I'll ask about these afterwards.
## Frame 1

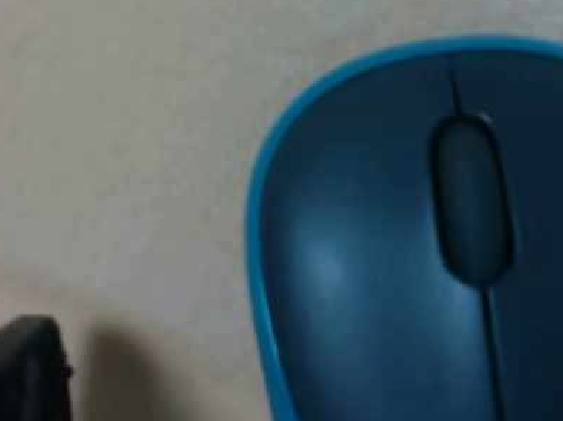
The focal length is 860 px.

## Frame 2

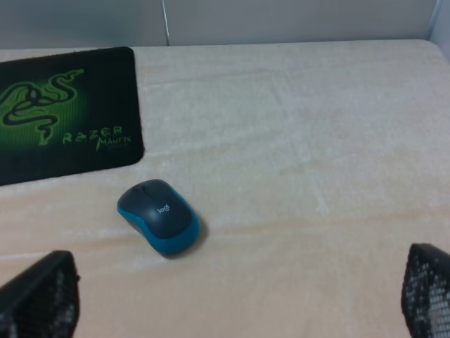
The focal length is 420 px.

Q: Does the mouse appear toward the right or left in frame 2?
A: Left
